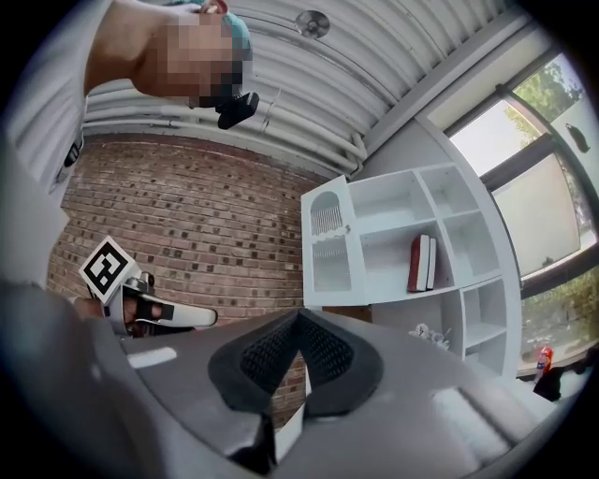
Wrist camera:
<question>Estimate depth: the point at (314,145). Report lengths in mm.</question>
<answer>I'd estimate 1150 mm.</answer>
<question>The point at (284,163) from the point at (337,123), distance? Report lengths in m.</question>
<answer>0.765 m or so.</answer>
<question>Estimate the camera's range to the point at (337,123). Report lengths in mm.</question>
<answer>The point at (337,123) sits about 1279 mm away.</answer>
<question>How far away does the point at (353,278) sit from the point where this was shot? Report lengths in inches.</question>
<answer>22.2 in or so.</answer>
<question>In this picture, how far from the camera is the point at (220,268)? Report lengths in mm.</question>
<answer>The point at (220,268) sits about 757 mm away.</answer>
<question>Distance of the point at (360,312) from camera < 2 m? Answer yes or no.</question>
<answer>Yes</answer>
